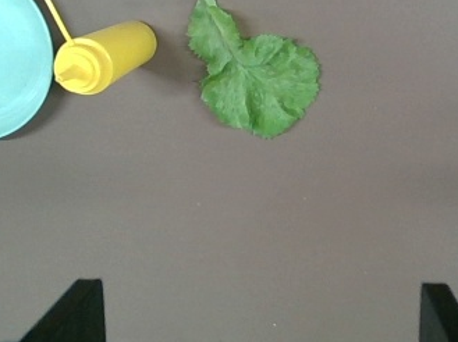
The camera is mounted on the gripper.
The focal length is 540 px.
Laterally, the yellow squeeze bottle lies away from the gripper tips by 15 cm to the left.
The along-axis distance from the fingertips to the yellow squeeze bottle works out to 28 cm.
